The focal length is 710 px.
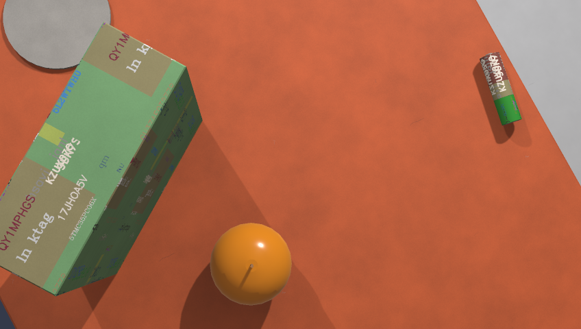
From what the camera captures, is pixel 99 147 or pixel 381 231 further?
pixel 381 231

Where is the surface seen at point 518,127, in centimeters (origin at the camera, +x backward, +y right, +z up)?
(-65.9, 21.1, 3.4)

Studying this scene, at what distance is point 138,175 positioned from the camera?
18.16 inches

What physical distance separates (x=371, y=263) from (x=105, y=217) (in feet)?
0.925

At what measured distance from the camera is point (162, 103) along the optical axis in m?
0.422

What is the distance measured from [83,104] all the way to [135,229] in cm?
18.7

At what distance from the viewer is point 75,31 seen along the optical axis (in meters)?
0.631

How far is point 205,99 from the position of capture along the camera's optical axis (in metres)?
0.639

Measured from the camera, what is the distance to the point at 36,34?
0.629m

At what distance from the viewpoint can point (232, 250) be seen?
1.872ft

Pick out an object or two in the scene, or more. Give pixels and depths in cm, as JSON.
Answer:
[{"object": "battery", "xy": [500, 88], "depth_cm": 64.2}, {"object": "box", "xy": [97, 164], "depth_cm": 41.6}]

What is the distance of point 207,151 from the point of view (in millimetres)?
635

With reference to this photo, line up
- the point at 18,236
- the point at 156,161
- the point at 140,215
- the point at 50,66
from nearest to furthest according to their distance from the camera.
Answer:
the point at 18,236
the point at 156,161
the point at 140,215
the point at 50,66

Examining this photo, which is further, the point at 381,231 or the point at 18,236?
the point at 381,231

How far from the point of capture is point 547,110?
162.5 cm

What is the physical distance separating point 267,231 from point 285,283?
0.149 ft

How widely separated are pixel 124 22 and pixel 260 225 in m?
0.222

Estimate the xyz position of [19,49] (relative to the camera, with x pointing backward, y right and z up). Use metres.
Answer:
(-0.626, -0.238, 0.102)
